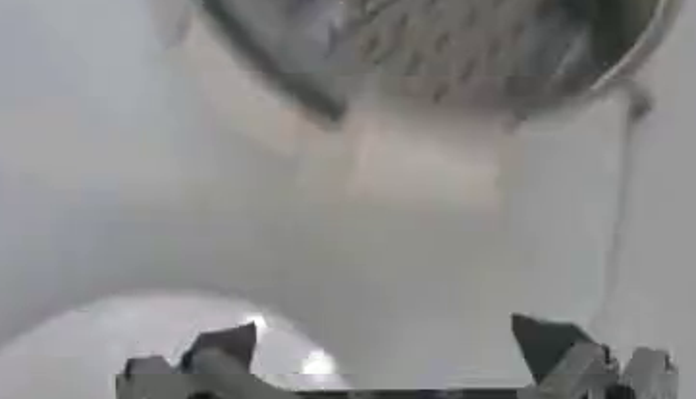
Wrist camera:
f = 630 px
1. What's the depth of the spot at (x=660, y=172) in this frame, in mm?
Around 577 millimeters
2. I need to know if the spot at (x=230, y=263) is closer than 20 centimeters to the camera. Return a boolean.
False
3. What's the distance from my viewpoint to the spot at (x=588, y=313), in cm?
Around 55.3 centimeters
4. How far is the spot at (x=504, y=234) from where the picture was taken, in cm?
Around 53.2 centimeters
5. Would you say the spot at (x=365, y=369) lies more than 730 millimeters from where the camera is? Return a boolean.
False
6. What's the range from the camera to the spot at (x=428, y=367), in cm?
Around 49.6 centimeters
